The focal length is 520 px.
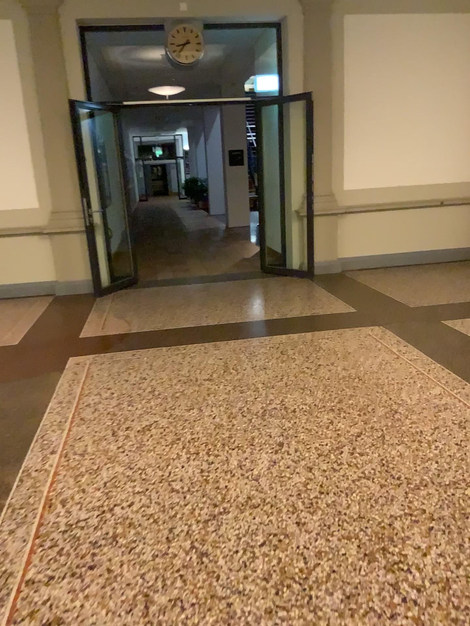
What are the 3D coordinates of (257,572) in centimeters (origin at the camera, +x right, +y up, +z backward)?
(8, -98, -191)

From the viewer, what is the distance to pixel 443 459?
255 centimetres

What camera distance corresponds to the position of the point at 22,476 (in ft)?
8.52

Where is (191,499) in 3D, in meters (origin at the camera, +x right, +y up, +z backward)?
(-0.19, -0.87, -2.36)

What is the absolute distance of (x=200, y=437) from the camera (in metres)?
2.89

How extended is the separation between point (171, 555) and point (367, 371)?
2075 millimetres

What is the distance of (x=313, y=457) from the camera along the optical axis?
2633 millimetres

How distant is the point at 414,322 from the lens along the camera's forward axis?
15.1 feet

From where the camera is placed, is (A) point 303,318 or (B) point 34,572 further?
(A) point 303,318

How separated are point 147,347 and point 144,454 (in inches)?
68.4

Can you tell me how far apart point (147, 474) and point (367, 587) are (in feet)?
3.86

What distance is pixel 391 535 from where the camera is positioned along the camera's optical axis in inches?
81.1

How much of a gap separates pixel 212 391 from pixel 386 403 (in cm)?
112

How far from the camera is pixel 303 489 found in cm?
238

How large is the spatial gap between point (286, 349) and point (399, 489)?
6.33ft

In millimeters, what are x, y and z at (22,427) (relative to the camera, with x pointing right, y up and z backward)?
(-1260, -725, -3096)

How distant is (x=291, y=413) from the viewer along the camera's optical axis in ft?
10.2

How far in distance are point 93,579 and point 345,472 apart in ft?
3.99

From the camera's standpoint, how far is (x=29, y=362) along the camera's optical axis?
418cm
